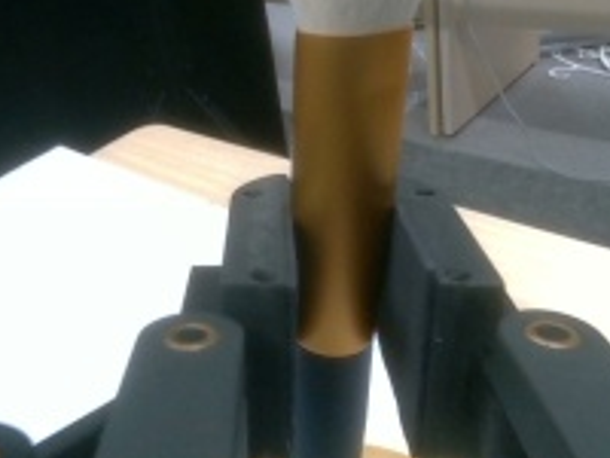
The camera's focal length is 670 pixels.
<question>Of pixel column 486, row 87 and the upright brush at column 343, row 169, which is a longer way from the camera?</question>
<answer>pixel column 486, row 87</answer>
<question>Of pixel column 571, row 151 and pixel column 516, row 44, which is a longer way from the camera?</question>
<answer>pixel column 516, row 44</answer>
<question>Of pixel column 480, row 105 and pixel column 501, row 190, which is a longer way from the camera?</question>
<answer>pixel column 480, row 105</answer>
<question>Of pixel column 10, row 374 and pixel column 510, row 233, which is a longer way from the camera?</question>
<answer>pixel column 510, row 233</answer>
